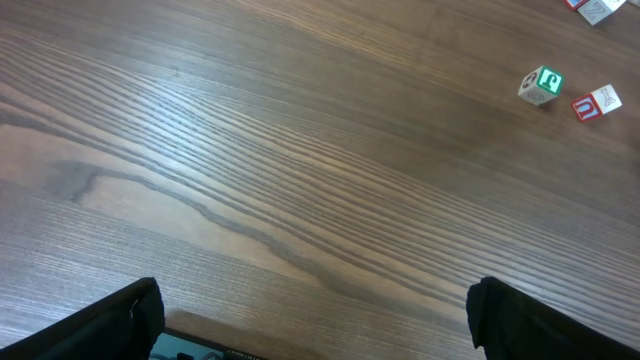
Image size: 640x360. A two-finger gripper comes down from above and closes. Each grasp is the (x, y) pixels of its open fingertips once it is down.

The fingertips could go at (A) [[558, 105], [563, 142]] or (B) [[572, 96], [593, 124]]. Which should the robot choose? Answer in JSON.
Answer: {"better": "B", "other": "misses"}

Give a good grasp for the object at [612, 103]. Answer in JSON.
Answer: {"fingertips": [[581, 92], [595, 121]]}

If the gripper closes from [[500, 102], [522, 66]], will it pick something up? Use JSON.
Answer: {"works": false, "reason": "slips"}

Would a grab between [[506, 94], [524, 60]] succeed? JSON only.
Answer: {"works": false, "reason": "slips"}

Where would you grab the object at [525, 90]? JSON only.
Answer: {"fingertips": [[517, 81], [550, 102]]}

